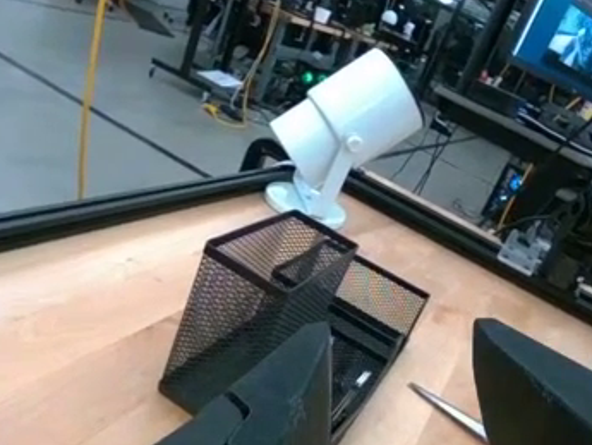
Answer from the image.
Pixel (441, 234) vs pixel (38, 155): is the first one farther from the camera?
No.
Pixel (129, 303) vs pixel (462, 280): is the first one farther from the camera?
No.
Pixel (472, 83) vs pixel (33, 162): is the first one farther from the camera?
No.
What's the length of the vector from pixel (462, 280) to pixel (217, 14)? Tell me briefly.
roughly 3.59 m
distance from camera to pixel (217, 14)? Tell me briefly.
Roughly 3.84 m.
